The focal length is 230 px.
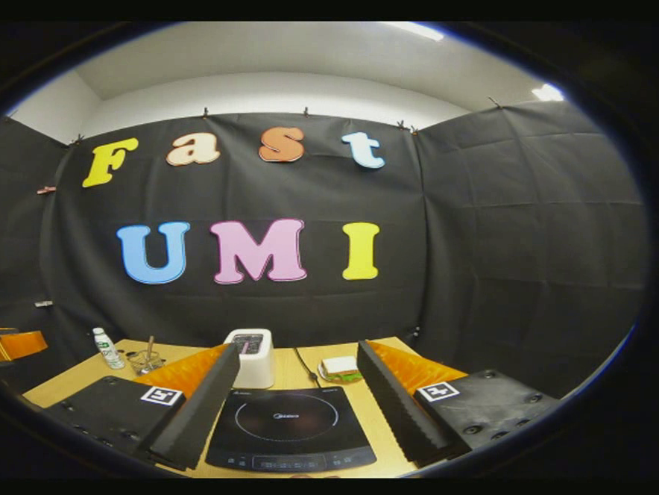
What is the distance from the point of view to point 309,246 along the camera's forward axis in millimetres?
869

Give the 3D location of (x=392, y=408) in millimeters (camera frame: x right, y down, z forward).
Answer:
(33, 79, 72)

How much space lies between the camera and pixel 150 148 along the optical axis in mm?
658

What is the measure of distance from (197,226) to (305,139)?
2.009 feet

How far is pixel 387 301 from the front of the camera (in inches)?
38.76

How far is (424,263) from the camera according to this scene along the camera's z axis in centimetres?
105.1

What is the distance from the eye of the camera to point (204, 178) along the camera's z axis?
758 mm

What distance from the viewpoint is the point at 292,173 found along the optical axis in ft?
2.825

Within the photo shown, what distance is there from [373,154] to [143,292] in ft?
4.098

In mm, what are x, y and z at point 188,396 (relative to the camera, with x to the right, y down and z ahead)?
(-55, 69, 57)

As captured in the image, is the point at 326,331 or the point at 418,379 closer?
the point at 418,379

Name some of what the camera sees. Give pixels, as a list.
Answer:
- sandwich plate (341, 369)
- induction cooktop (290, 428)
- toaster (253, 357)

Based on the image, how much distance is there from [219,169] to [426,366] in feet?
3.071

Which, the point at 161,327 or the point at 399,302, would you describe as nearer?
the point at 161,327

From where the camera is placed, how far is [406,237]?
39.62 inches

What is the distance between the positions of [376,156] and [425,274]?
0.683 meters

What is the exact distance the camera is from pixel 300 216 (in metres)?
0.862

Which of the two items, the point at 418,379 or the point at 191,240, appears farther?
the point at 191,240
